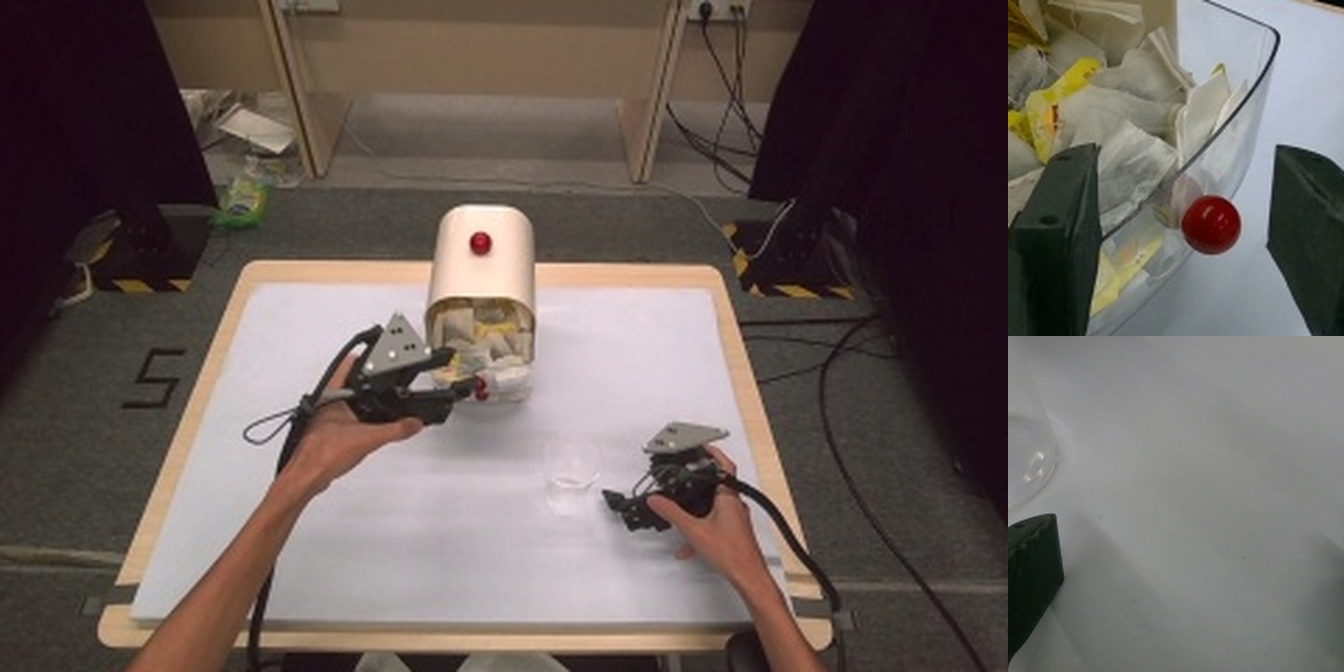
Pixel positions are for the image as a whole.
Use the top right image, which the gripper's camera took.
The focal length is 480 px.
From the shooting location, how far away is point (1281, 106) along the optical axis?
372 mm

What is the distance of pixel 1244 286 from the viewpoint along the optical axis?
27.0 centimetres

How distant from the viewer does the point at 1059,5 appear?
0.672 ft

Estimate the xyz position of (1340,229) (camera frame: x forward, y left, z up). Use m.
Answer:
(0.077, -0.026, -0.010)

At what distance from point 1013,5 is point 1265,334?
8.00 inches

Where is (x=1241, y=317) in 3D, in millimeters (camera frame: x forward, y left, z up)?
(258, -34, -79)

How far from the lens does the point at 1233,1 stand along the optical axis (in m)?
0.487

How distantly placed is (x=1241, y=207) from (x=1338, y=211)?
0.228 meters

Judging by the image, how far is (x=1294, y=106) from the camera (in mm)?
371

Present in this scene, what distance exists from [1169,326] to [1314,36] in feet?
0.993

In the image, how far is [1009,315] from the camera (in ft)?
0.194

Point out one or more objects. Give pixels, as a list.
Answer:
- small red knob [1211,223]

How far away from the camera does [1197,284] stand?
0.271m

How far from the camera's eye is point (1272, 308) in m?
0.261
